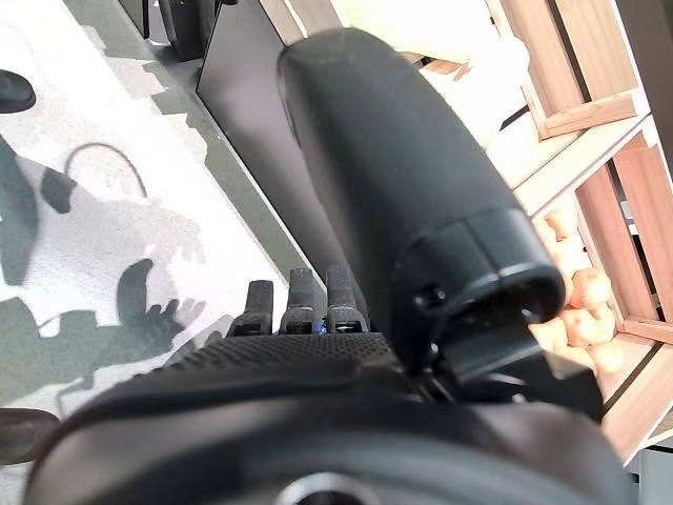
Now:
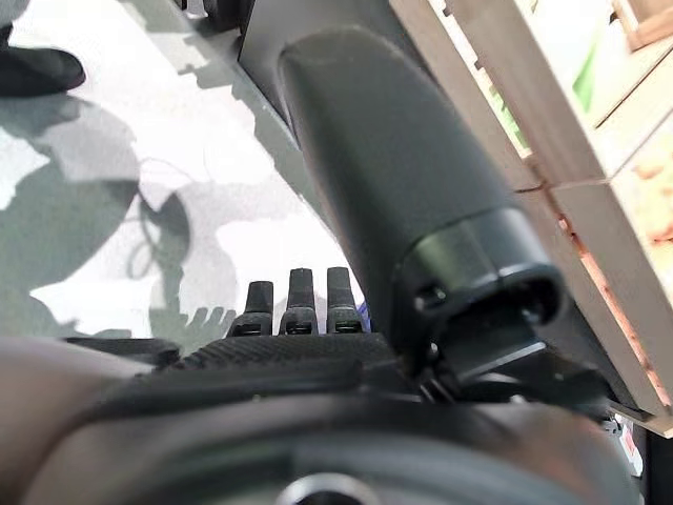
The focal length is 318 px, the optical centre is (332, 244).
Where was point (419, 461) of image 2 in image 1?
on the gripper
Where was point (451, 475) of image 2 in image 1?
on the gripper
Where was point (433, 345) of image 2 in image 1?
on the gripper
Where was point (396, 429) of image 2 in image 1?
on the gripper
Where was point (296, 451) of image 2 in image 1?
on the gripper
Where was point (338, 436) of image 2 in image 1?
on the gripper
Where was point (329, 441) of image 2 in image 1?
on the gripper
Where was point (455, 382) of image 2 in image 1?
on the gripper
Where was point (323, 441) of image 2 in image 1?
on the gripper
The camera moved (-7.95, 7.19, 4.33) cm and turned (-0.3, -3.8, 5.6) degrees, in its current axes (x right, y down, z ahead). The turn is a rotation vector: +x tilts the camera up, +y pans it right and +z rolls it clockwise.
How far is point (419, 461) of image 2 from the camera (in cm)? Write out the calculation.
Same point in image 1: it moves with the camera, so can't triangulate
Depth ≈ 4.6 cm
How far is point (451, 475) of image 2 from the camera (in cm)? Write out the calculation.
Same point in image 1: it moves with the camera, so can't triangulate
Depth ≈ 4.5 cm
